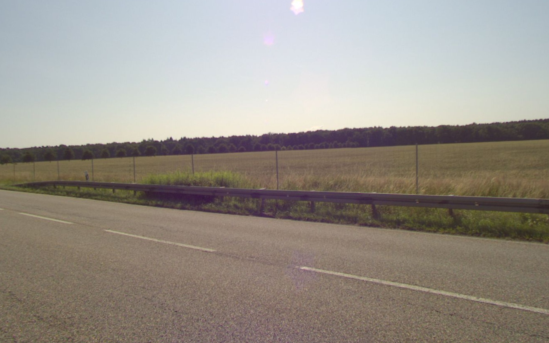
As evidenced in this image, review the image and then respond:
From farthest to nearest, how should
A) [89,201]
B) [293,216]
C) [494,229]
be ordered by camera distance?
[89,201] → [293,216] → [494,229]

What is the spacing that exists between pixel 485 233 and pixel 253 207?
7004 millimetres

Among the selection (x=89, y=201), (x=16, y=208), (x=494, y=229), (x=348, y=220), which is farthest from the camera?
(x=89, y=201)

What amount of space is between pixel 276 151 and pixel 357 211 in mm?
4476

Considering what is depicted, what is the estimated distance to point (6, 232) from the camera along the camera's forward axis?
10023mm

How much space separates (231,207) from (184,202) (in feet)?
8.65

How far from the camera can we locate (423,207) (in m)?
10.1

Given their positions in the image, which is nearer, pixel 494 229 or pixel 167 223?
pixel 494 229

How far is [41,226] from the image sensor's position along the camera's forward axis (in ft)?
37.2

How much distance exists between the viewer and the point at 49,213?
14469 millimetres

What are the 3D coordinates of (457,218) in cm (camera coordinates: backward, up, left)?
(-994, -106, -431)

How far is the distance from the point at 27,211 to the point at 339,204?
11.4 m

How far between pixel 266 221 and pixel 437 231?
4559 millimetres

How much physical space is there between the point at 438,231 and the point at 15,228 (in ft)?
34.9

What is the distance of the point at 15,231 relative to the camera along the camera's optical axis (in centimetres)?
1018

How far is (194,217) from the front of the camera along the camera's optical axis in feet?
42.0

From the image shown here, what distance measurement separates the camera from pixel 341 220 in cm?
1100

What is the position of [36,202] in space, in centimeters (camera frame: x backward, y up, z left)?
(-1920, -142, 1129)

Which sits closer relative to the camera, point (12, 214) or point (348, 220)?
point (348, 220)

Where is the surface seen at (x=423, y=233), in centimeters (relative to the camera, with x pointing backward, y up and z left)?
(-950, -136, -337)

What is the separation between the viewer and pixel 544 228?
8.69 meters

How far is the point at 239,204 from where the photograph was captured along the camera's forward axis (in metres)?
14.4

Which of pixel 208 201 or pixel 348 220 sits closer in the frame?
pixel 348 220
